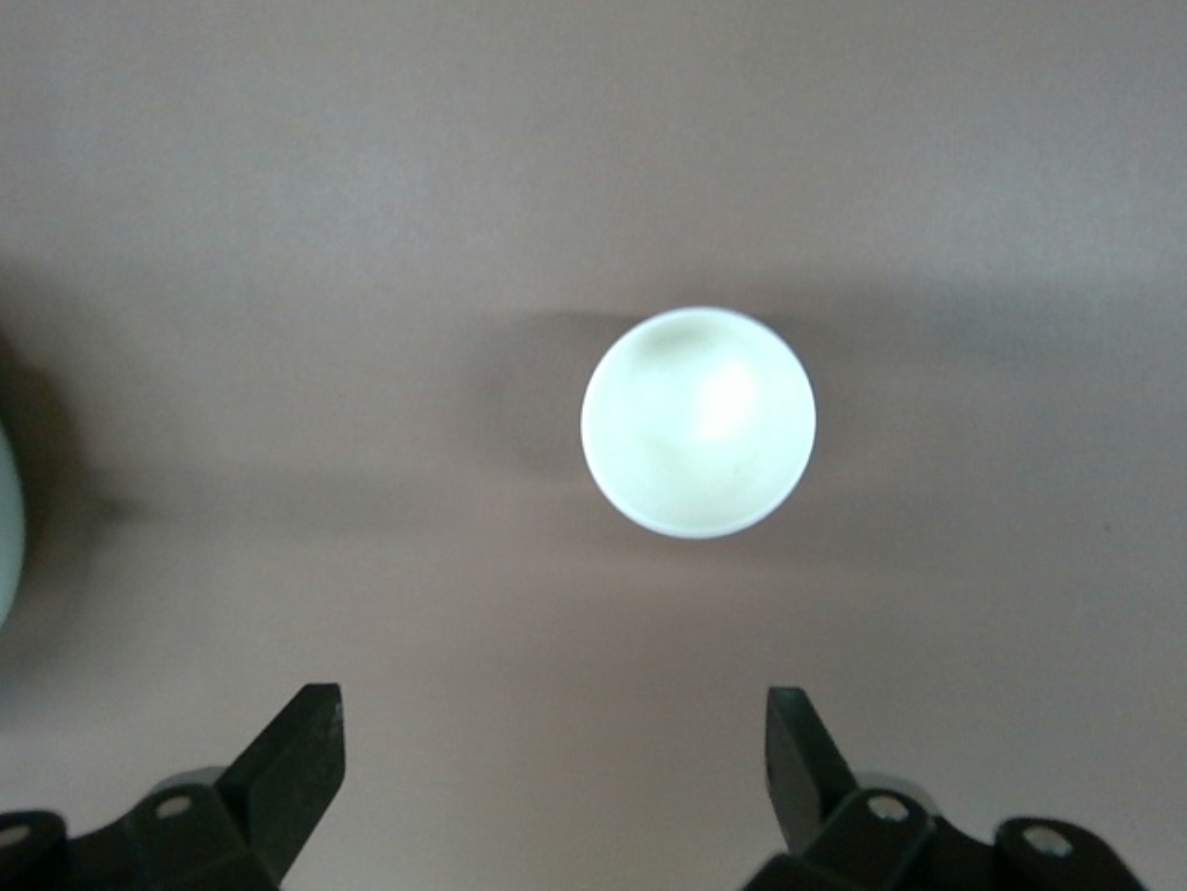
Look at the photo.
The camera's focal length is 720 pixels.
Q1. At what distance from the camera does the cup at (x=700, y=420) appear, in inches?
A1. 12.1 in

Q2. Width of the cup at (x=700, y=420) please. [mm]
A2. 78 mm

